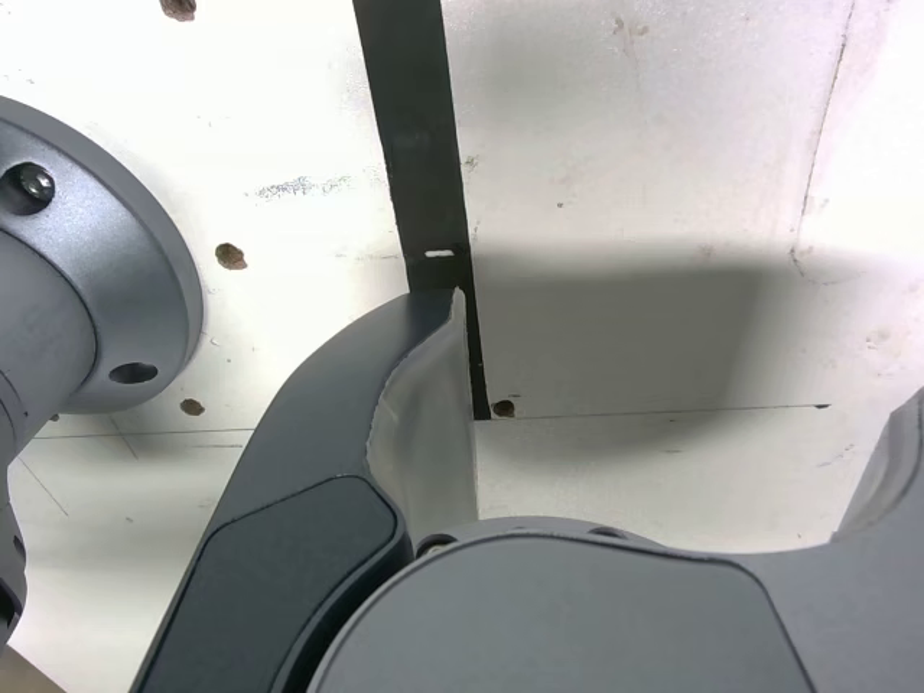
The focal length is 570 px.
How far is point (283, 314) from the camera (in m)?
0.181
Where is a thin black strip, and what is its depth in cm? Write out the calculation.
Position in the image: (419, 175)
Endpoints: (394, 214), (464, 202)
Apparent size = sqrt((464 - 394)^2 + (214 - 202)^2) = 71 px
Actual size: about 2.0 cm
Depth = focal length * actual size / apparent size = 570 * 2.0 / 71 = 16.1 cm
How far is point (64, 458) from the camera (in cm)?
22.8
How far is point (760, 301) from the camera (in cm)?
17.1
